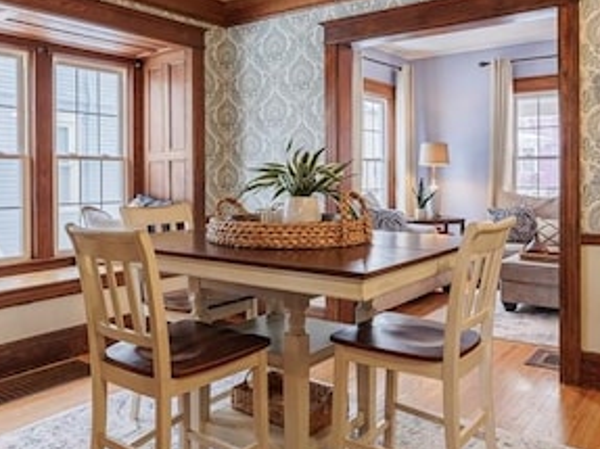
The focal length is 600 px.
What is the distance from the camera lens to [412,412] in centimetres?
236

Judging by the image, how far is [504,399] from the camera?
317 cm

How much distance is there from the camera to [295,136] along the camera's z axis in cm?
444

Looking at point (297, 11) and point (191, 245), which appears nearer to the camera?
point (191, 245)

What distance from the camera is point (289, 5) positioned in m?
4.35

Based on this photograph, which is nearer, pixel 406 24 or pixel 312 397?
pixel 312 397

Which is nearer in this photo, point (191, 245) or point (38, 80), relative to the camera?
point (191, 245)

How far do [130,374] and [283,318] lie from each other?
3.02ft

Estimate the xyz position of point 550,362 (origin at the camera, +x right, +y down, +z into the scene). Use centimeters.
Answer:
(155, 84, 374)

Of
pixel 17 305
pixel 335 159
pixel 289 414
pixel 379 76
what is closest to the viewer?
pixel 289 414

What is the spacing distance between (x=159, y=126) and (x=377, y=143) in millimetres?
3352

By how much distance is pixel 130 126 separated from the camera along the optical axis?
4.91 meters

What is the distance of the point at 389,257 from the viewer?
2.04 metres

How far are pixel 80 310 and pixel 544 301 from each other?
3486 mm

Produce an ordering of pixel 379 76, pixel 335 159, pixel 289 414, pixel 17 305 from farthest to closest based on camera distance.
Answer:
pixel 379 76 > pixel 335 159 > pixel 17 305 > pixel 289 414

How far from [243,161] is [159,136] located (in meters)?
0.72

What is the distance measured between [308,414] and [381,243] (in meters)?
0.73

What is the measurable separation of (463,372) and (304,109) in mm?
2810

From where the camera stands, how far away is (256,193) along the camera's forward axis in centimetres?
477

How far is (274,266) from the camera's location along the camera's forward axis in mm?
1903

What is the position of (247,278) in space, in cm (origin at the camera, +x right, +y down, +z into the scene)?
(-17, 17, 199)

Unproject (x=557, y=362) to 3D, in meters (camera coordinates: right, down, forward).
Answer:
(1.59, 0.84, 3.74)

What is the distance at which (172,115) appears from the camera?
15.5 feet
